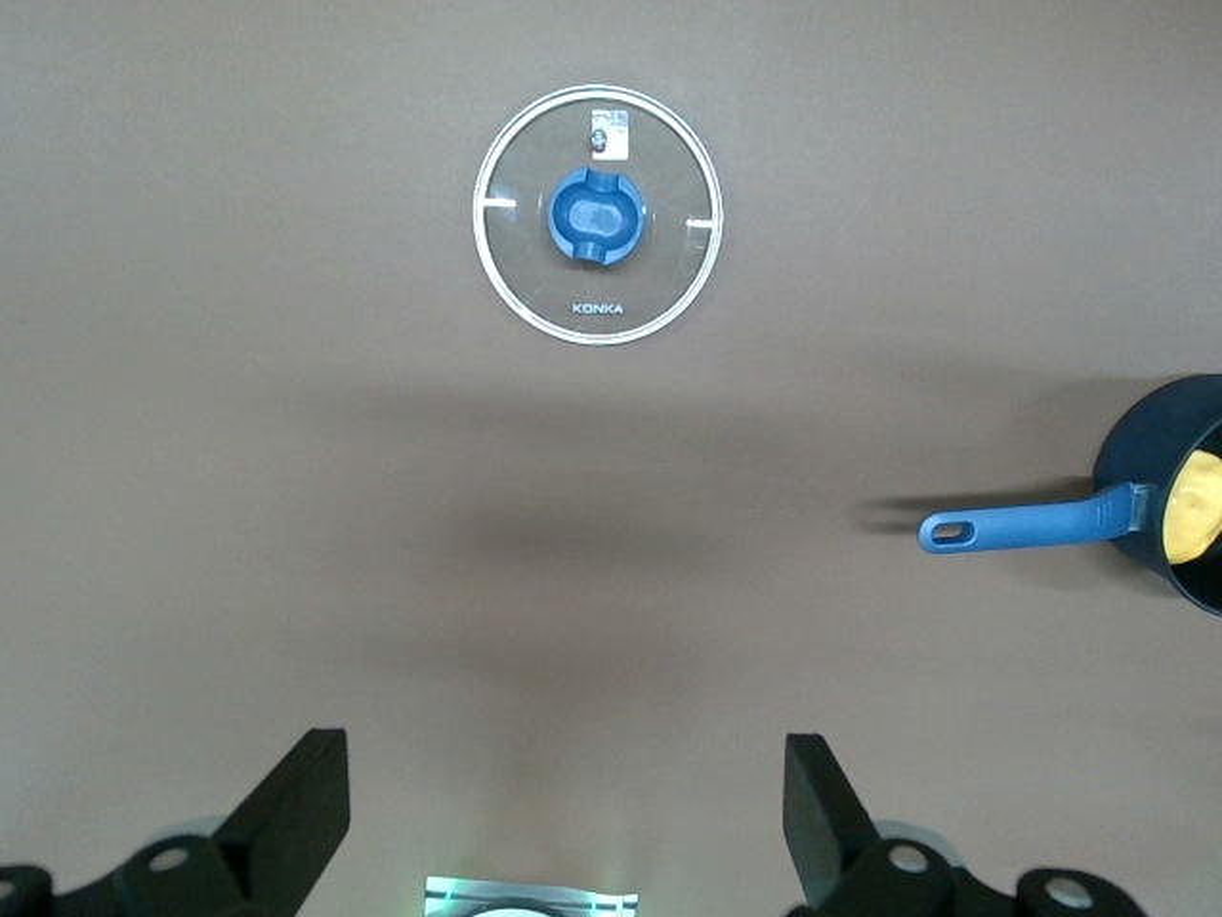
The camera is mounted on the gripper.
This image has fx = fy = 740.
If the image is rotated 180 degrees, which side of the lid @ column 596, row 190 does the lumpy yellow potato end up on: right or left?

Left.

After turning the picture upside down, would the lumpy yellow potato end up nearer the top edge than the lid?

Yes.

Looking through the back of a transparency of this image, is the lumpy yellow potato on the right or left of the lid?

Left.

